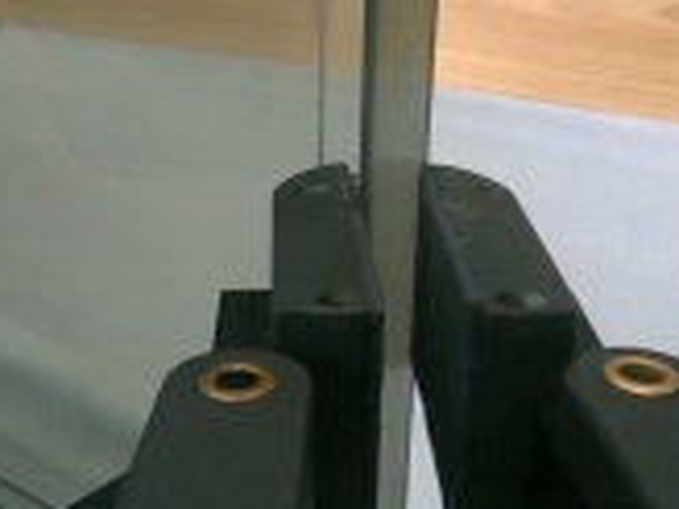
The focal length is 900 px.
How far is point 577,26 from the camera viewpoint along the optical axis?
323mm

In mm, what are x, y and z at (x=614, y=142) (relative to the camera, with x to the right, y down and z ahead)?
(76, -31, 251)

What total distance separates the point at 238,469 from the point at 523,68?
0.910 feet

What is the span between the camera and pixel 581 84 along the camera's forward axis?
302 millimetres

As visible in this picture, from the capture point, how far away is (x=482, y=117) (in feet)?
0.89

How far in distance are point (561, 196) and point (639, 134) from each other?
3.1 cm

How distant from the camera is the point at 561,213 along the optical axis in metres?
0.24

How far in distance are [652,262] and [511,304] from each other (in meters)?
0.16

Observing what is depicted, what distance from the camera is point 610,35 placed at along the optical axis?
315 mm

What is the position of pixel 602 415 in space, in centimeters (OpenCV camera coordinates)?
(1.9, 1.2, 6.7)

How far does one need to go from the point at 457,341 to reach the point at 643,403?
0.02m

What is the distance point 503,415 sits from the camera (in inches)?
3.08

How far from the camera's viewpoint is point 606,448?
64 millimetres

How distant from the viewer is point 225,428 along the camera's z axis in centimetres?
6.3

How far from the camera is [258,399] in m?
0.07

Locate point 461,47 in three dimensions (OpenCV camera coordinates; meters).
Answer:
(0.045, -0.076, 0.331)
